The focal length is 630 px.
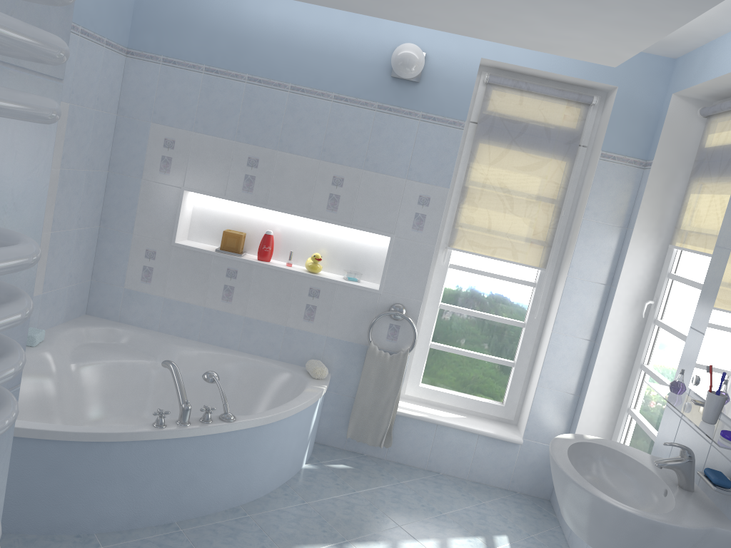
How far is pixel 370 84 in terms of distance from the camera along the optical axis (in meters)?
3.55

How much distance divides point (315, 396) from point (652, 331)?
6.01ft

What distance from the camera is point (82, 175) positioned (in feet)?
11.4

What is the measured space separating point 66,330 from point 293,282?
1.28 metres

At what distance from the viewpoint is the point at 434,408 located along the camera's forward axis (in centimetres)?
392

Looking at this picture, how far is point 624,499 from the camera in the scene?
2272mm

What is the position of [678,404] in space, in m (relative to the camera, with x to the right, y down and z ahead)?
(1.08, 0.45, 2.19)

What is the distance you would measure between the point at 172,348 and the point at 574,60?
2.77 meters

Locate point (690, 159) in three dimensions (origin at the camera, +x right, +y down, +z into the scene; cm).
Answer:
(173, -61, 336)

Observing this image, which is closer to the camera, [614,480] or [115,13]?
[614,480]

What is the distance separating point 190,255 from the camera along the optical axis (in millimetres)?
3768

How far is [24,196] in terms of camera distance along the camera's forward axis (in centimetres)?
63

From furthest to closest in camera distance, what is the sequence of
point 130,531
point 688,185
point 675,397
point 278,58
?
point 278,58
point 688,185
point 130,531
point 675,397

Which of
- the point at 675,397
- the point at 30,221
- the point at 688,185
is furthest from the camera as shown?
the point at 688,185

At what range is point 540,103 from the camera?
12.0 feet

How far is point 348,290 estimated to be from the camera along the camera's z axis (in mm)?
3715

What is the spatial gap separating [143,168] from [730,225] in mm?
3026

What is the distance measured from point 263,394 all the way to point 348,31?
212 centimetres

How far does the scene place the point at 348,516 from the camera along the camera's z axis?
3.11 meters

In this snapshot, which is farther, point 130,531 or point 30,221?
point 130,531

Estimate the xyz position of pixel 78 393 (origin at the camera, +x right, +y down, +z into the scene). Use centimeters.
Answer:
(-150, 62, 330)

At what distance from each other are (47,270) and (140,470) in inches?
52.8

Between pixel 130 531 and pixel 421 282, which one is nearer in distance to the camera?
pixel 130 531
